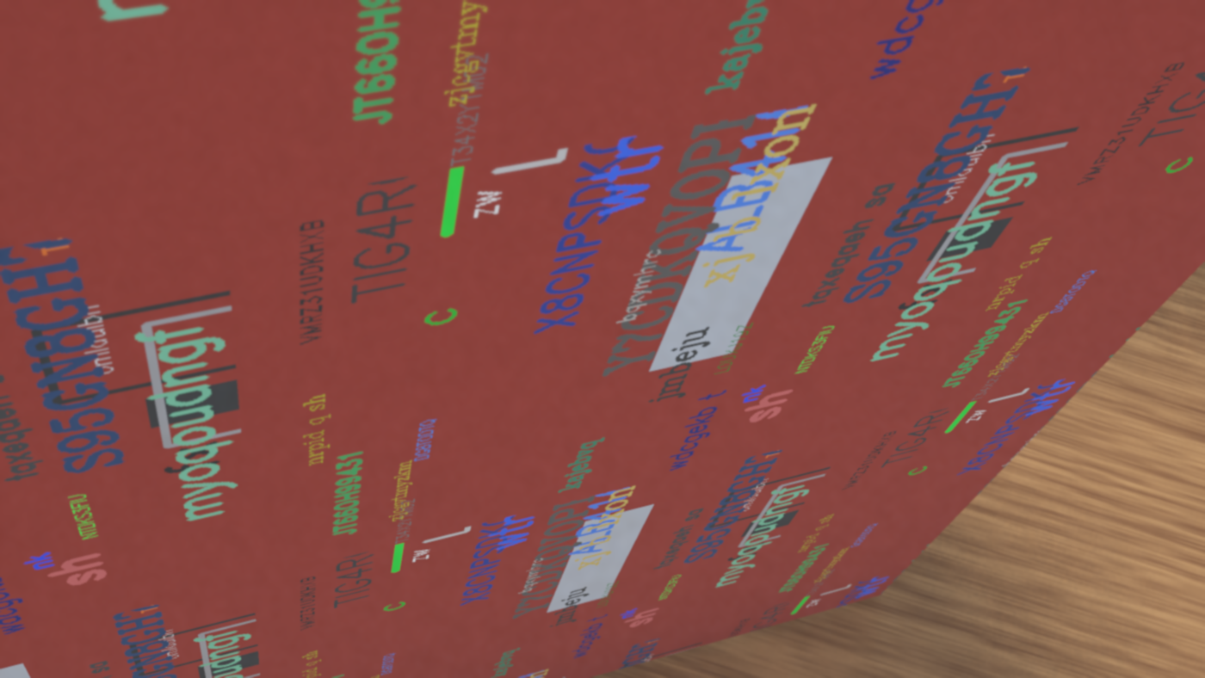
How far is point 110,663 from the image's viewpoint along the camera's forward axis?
0.233 metres

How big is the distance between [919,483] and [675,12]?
0.172 metres

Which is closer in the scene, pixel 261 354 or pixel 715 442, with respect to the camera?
pixel 261 354

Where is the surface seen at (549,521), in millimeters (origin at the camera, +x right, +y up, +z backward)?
(-8, -28, -241)

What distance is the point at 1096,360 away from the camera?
10.16 inches

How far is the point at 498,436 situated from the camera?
0.670 ft

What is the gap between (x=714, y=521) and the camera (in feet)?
0.881

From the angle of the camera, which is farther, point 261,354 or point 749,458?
point 749,458

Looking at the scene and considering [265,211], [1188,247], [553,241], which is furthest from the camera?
[1188,247]

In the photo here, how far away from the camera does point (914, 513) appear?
1.006 feet

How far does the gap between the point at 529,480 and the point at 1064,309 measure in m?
0.083

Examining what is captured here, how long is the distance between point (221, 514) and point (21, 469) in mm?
33

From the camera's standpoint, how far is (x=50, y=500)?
0.584ft

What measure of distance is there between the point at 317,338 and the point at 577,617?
14.2 centimetres

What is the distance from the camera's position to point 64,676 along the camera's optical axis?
232 mm

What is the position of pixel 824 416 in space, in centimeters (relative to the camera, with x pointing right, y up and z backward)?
(3.4, -1.2, -23.8)

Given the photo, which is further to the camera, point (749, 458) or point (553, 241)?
point (749, 458)

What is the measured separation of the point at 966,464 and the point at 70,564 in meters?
0.162

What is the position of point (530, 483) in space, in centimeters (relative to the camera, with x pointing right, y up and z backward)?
(-1.0, -2.1, -22.3)

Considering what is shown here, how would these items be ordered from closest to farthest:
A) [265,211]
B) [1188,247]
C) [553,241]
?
[265,211] < [553,241] < [1188,247]

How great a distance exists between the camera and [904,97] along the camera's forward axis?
0.160 m

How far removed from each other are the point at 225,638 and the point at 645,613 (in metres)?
0.095

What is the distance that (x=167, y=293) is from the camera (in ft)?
0.483
